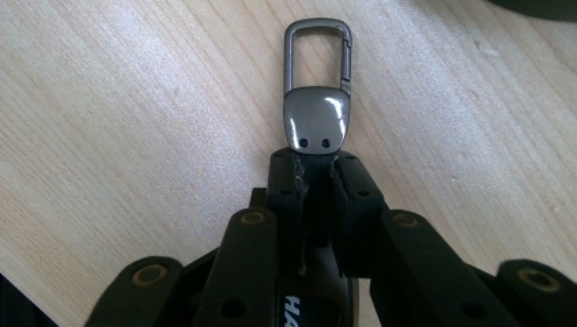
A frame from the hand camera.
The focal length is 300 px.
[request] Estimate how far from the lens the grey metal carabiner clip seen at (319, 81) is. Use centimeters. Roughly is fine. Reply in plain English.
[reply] From the viewpoint of this photo, the grey metal carabiner clip seen at (319, 81) is 9 centimeters away.
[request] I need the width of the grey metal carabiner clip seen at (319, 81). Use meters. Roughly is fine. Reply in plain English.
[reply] The width of the grey metal carabiner clip seen at (319, 81) is 0.02 meters.
